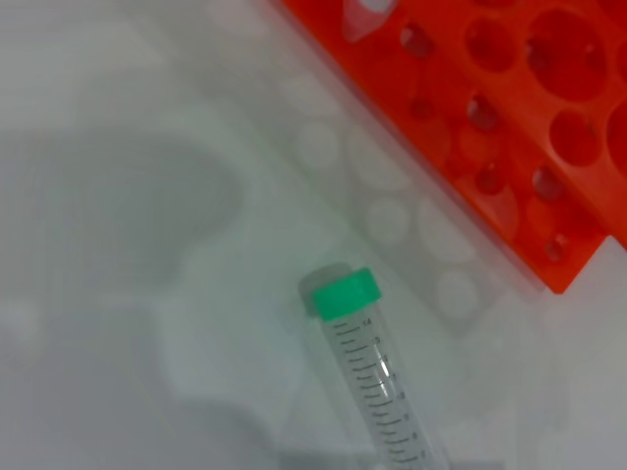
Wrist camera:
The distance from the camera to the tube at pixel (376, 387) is 19.3 centimetres.
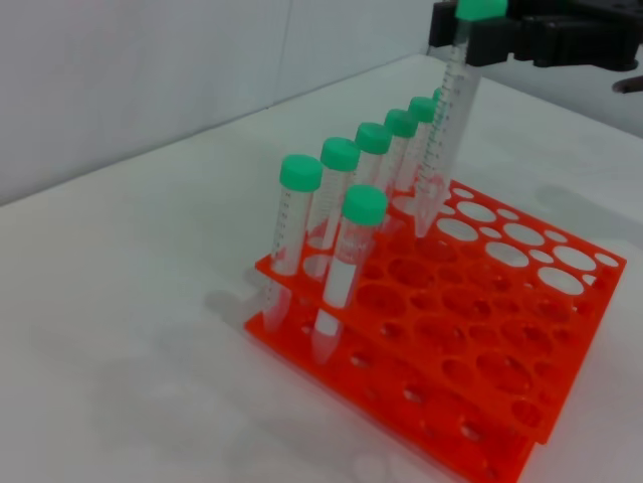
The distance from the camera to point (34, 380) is 31.0 centimetres.
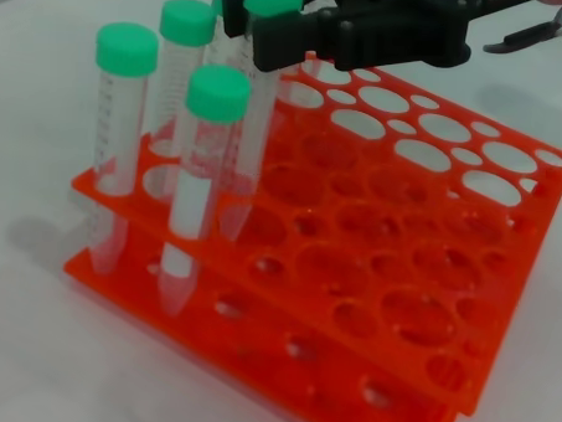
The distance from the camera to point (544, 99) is 57.8 centimetres.
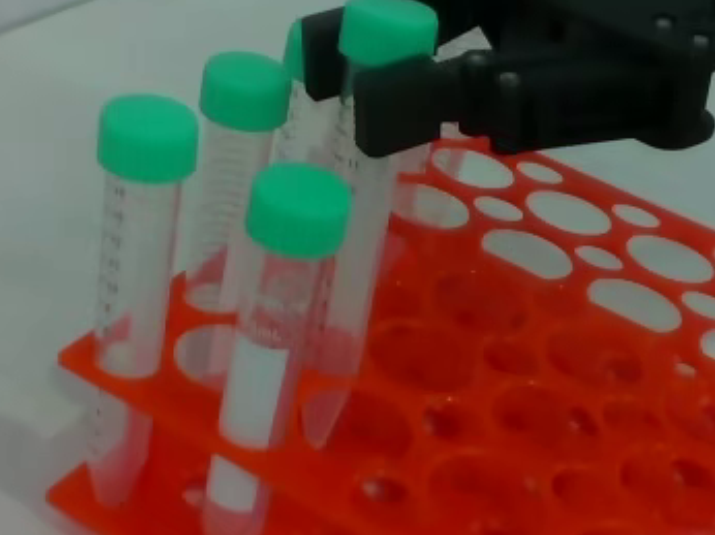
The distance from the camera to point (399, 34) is 28.3 centimetres.
